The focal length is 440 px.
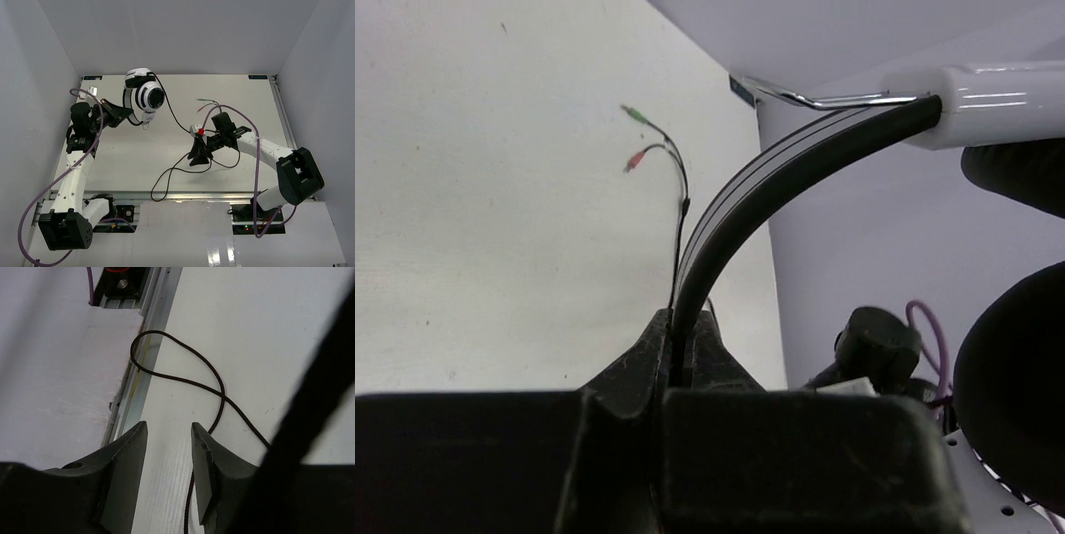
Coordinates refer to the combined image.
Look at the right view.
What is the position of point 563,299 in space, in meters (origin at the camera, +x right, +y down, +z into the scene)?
(-0.141, 0.029, 0.443)

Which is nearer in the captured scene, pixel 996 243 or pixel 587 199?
pixel 587 199

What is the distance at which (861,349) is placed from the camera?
406 millimetres

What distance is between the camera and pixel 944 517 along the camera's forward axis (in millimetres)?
29

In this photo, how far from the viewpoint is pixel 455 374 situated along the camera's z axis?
0.34 meters

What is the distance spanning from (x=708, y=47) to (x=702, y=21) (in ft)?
0.22

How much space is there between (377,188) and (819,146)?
0.34 metres

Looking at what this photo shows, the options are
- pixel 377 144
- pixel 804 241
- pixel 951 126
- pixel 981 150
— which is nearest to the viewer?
pixel 951 126

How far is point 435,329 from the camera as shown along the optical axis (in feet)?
1.10

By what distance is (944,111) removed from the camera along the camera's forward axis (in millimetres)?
94

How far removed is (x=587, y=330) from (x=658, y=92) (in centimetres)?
36.5

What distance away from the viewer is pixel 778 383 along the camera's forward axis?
840 mm

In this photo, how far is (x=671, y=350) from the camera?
0.387ft

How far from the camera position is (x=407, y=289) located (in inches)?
12.74

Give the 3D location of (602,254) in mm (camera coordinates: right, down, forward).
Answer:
(-112, -18, 496)

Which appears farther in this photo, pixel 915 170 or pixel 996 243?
pixel 915 170

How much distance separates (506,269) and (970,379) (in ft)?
1.19

